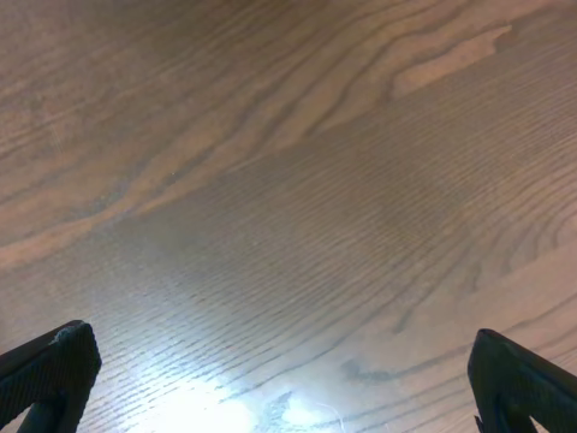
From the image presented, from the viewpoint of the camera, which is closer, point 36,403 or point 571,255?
point 36,403

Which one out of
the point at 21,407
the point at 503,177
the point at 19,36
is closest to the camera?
the point at 21,407

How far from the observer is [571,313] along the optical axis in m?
0.35

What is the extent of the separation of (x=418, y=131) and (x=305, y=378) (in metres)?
0.22

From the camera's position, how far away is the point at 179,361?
29.6 cm

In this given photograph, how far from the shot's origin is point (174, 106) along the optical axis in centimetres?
28.8

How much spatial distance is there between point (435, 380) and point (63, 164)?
0.34 m

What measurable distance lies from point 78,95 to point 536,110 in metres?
0.37

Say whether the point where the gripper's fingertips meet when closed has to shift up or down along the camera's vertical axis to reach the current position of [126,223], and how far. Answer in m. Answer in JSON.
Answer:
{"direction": "up", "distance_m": 0.030}

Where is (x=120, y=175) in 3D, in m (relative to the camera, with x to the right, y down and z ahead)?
(-0.124, -0.031, 0.283)

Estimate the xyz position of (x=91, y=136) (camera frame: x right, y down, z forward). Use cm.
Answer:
(-14.3, -5.8, 27.9)

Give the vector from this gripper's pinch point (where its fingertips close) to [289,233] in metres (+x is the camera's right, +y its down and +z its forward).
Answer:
(0.003, -0.021, 0.211)

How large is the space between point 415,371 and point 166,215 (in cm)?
23.9

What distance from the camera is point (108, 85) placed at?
0.28 m

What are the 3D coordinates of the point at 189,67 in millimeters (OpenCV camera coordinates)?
(-74, -111, 288)

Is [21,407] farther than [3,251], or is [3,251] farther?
[3,251]

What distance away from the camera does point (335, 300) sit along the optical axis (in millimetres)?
314

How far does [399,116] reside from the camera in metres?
0.32

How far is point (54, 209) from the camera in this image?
0.908 ft

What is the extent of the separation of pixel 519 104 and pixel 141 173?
31.7 centimetres

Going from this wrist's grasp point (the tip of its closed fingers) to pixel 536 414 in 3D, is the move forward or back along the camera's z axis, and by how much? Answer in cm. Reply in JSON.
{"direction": "back", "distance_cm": 2.2}

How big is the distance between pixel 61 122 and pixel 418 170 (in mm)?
276

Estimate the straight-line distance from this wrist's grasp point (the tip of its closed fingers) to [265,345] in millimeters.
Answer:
222

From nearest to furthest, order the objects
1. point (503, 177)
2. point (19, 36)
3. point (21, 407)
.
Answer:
1. point (21, 407)
2. point (19, 36)
3. point (503, 177)

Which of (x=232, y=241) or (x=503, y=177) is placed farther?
(x=503, y=177)

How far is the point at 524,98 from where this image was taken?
33.5cm

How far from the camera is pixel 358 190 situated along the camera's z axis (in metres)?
0.31
